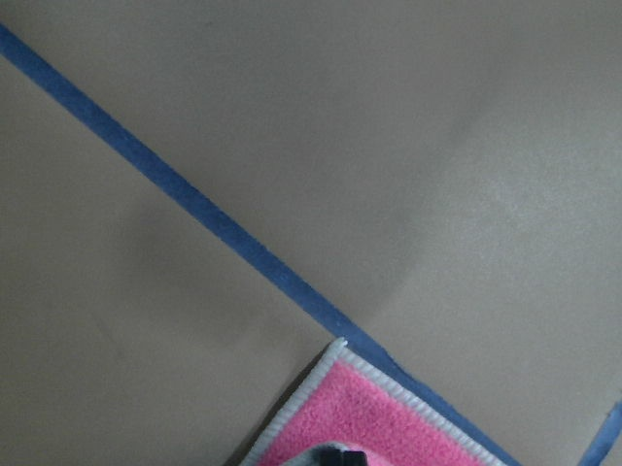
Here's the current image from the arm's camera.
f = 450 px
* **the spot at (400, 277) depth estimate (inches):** 8.3
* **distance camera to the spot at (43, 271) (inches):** 7.4
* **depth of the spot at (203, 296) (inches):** 7.8
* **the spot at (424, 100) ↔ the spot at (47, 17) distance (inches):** 6.9
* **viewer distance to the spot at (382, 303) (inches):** 8.2
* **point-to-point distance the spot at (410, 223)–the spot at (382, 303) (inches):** 1.6
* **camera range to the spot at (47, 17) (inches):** 7.8
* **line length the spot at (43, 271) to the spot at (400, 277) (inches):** 6.1
